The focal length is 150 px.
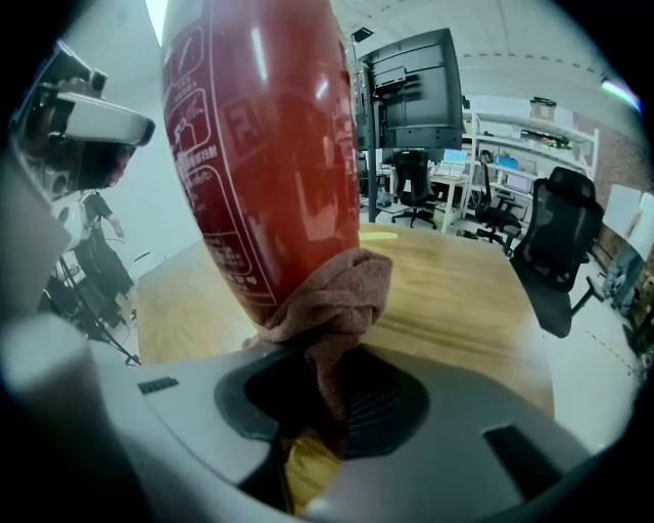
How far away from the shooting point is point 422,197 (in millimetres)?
1675

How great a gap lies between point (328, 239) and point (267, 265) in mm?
41

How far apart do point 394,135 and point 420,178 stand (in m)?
1.234

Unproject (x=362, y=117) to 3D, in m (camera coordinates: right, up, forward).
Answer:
(0.229, 0.877, 0.746)

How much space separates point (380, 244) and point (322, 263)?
26.6 centimetres

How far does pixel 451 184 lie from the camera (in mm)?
1446

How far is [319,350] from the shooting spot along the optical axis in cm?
8.5

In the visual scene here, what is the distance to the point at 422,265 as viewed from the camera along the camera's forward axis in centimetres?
26.1

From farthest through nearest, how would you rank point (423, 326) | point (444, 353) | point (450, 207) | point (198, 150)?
1. point (450, 207)
2. point (423, 326)
3. point (444, 353)
4. point (198, 150)

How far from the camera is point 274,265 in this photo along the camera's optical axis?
0.279 feet

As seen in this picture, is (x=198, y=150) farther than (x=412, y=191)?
No

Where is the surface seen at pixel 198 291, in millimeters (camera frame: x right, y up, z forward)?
(-276, -72, 277)

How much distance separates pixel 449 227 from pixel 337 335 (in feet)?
8.612

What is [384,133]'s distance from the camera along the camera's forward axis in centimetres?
72.4

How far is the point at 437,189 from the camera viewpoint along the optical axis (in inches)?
83.52

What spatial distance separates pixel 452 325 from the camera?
156 mm

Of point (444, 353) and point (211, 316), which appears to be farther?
point (211, 316)
